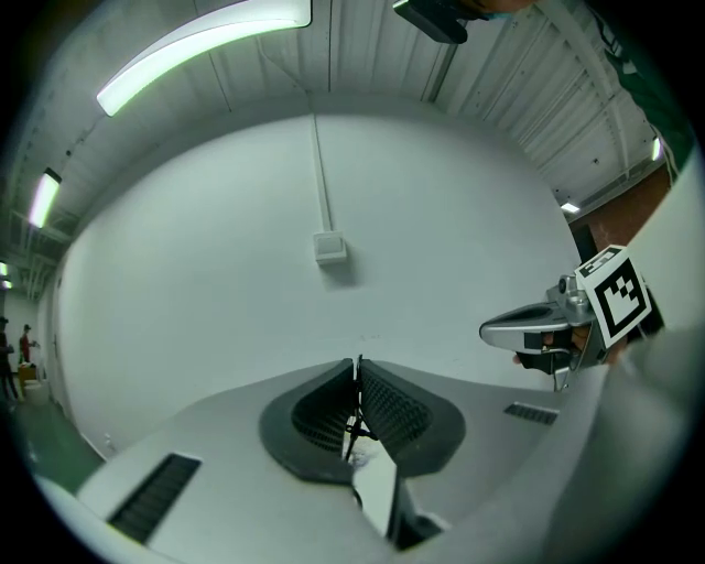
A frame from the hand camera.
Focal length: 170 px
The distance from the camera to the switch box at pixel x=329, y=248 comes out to 44 cm.
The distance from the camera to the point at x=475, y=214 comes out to 58 cm.
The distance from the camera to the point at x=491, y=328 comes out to 16 cm.
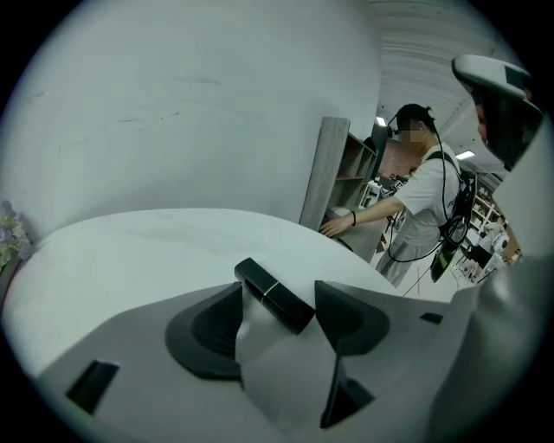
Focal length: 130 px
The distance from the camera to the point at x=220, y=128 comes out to 28 cm.
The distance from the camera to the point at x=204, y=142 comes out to 27 cm.
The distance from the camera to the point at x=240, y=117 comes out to 29 cm.
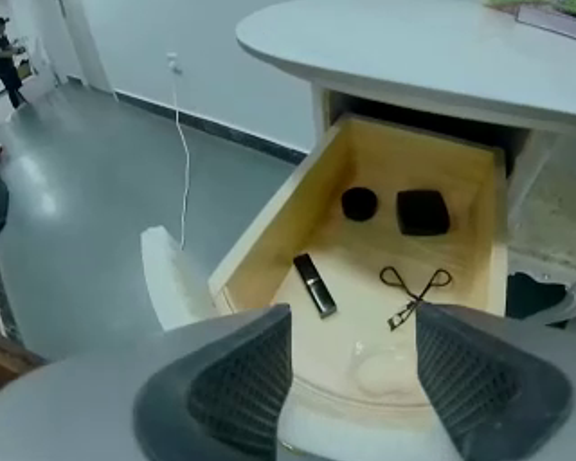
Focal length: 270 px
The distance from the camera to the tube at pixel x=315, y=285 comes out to 31 cm.
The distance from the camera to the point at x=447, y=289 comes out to 28 cm.
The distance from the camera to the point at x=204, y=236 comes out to 111 cm.
